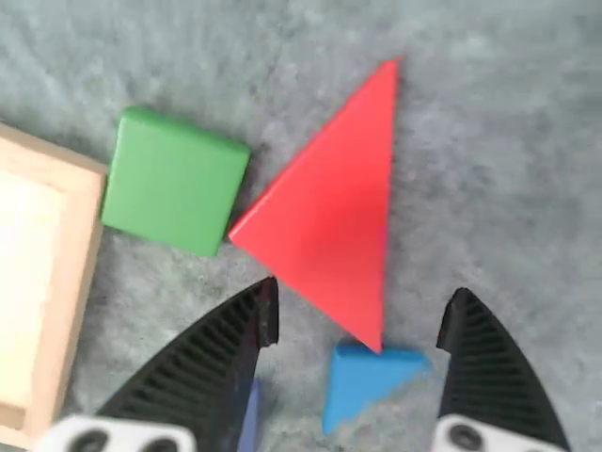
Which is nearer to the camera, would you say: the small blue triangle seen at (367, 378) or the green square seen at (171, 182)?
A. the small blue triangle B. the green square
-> B.
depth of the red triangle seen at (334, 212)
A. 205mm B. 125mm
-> B.
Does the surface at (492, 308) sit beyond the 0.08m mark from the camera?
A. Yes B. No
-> A.
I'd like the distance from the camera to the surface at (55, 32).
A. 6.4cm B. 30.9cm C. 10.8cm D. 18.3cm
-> C.
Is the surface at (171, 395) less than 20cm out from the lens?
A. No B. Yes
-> B.
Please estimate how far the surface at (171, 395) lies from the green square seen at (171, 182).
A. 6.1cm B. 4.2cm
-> A.
